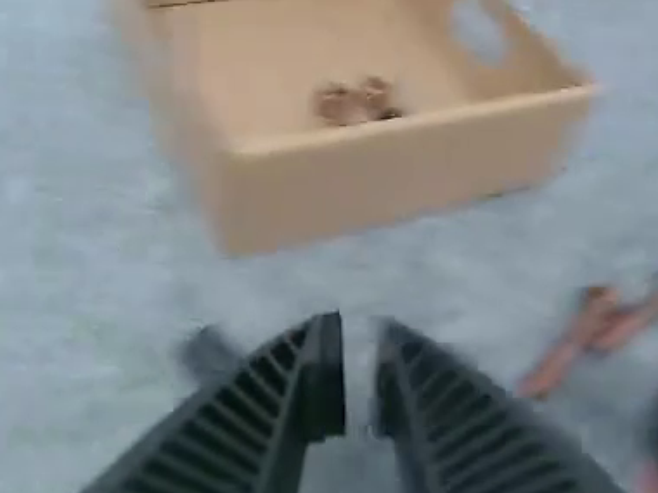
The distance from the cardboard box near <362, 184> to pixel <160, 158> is 10.1 cm.
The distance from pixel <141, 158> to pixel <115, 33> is 9.4 cm.
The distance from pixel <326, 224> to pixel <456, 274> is 6.7 cm.
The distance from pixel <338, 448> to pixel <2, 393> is 12.1 cm.
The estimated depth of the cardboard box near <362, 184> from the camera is 34.2 cm.
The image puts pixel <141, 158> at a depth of 37.4 cm.
